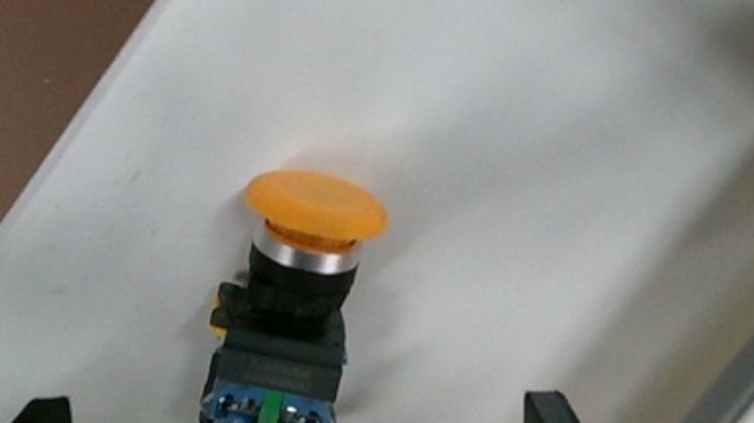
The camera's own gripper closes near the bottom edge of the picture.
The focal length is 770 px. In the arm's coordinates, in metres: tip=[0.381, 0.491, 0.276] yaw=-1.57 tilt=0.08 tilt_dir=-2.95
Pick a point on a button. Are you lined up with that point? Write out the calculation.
Button: at (289, 315)
Spot straight below the gripper: (306, 328)
Error right in the image ≈ -0.004 m
Error up in the image ≈ 0.003 m
Image right, in the arm's axes = (cos(yaw), sin(yaw)) = (cos(-1.57), sin(-1.57)) = (0.001, -1.000)
Image up, in the arm's axes = (-sin(yaw), cos(yaw)) = (1.000, 0.001)
Move = error right · image right + error up · image up = -0.004 · (0.001, -1.000) + 0.003 · (1.000, 0.001) = (0.003, 0.004) m
Target = tip + move = (0.381, 0.491) + (0.003, 0.004) = (0.384, 0.495) m
Length of the move = √(0.003² + 0.004²) = 0.005 m
Lined up (within 0.02 m)? 0.005 < 0.02, so yes
